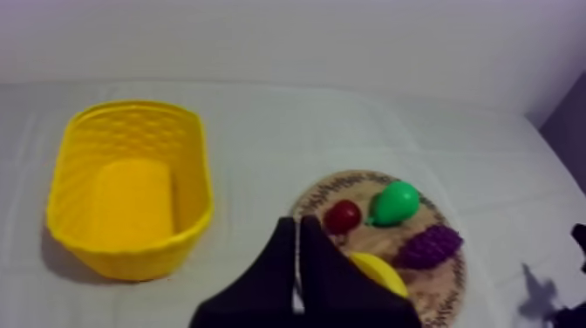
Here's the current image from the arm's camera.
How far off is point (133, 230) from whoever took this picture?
That's 0.42 meters.

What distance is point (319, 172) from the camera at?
0.62 meters, roughly.

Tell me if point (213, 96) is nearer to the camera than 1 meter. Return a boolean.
True

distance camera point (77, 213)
I'd estimate 0.38 meters.

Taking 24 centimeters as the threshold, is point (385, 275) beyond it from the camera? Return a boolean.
True

